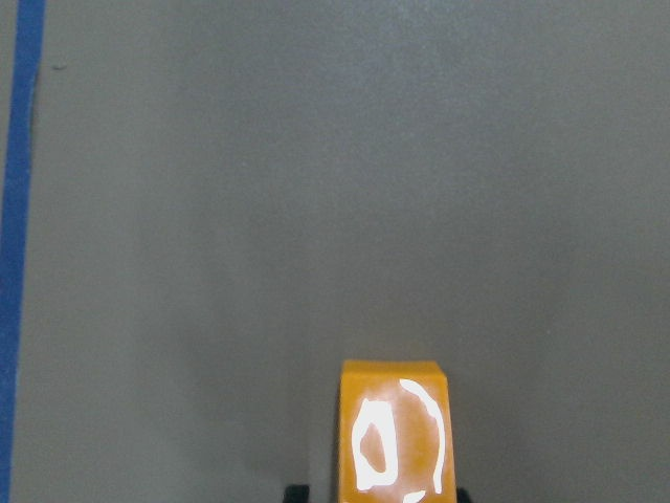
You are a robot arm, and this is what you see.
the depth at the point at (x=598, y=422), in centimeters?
16.0 cm
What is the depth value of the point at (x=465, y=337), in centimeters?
16.2 cm
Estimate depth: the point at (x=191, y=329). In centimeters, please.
16.5 cm
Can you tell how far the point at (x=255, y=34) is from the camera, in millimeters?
165 mm
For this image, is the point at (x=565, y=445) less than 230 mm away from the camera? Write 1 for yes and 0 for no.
1
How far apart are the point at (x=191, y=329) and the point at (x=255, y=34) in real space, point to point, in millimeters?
103 mm
